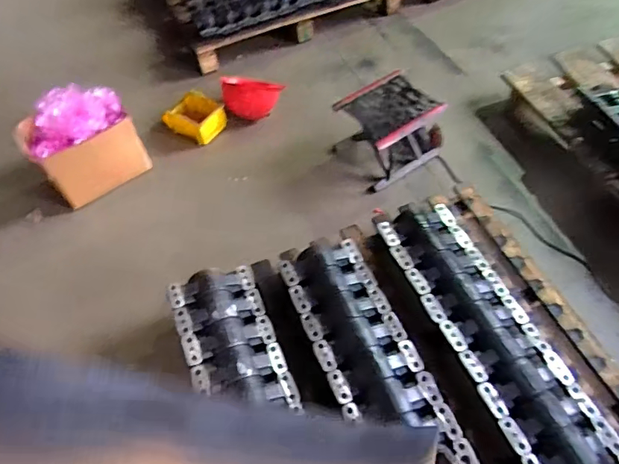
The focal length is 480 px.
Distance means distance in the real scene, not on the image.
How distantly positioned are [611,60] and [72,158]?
182.7cm

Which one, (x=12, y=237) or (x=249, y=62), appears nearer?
(x=12, y=237)

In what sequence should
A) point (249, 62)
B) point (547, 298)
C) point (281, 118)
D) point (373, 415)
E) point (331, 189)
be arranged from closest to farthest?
1. point (373, 415)
2. point (547, 298)
3. point (331, 189)
4. point (281, 118)
5. point (249, 62)

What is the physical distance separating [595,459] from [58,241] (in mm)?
1694

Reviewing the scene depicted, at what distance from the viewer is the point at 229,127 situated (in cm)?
183.1

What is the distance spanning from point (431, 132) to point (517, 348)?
77.5 cm

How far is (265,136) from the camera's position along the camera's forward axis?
5.917 feet

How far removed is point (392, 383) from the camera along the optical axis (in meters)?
1.108

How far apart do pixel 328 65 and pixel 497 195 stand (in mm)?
857

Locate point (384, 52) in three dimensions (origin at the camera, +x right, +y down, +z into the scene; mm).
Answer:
(306, -731, 1947)

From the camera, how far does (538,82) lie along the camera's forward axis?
1672mm

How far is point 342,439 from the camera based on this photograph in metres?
0.292

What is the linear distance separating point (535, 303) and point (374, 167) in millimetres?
669

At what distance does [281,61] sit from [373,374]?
4.475 ft

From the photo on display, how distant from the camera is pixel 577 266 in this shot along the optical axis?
1259mm

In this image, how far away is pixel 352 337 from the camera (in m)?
1.163

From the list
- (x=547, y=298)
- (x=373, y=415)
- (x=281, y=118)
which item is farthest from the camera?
(x=281, y=118)

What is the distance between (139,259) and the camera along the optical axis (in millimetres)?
1742

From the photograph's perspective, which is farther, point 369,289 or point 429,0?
point 429,0

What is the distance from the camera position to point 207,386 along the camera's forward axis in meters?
1.145

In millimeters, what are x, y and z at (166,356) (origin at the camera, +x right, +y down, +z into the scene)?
(-433, 378, 1447)

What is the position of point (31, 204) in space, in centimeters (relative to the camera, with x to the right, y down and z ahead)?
(-109.2, -11.0, 187.7)

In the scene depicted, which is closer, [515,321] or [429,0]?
[515,321]
